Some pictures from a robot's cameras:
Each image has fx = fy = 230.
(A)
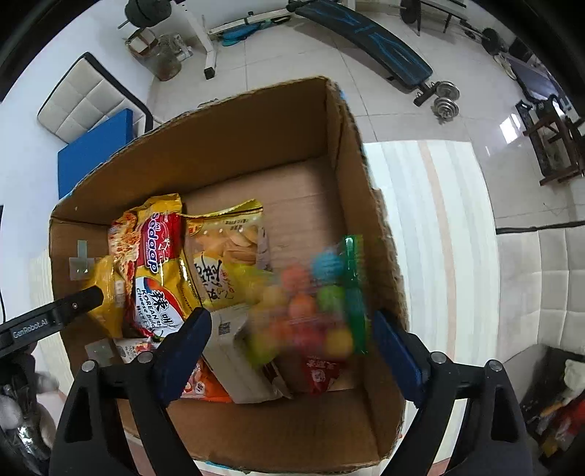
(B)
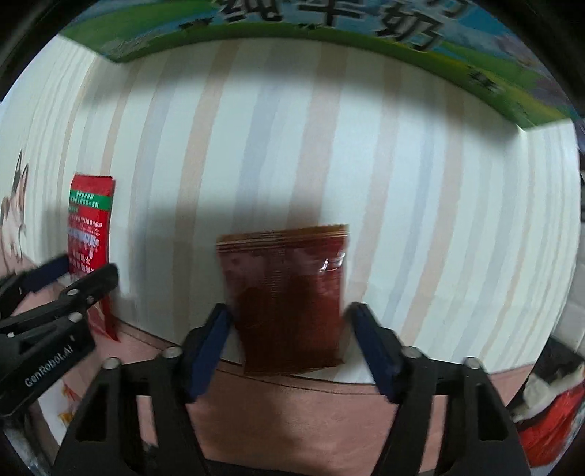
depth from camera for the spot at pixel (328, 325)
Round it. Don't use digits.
Twelve centimetres.
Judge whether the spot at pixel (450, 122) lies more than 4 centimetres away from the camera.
Yes.
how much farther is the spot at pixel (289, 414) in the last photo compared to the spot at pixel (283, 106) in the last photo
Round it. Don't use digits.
Four centimetres.
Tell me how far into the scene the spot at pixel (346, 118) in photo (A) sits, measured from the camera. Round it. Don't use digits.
Ten centimetres.
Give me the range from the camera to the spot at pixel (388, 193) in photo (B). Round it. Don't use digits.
Eleven centimetres.
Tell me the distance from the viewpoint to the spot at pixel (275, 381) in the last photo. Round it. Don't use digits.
Fourteen centimetres.
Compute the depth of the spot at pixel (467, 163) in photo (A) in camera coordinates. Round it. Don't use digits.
Nineteen centimetres.
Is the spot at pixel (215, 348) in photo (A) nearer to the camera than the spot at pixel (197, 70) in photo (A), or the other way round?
The spot at pixel (215, 348) in photo (A).
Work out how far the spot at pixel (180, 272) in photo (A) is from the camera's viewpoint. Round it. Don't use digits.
Twenty-one centimetres.
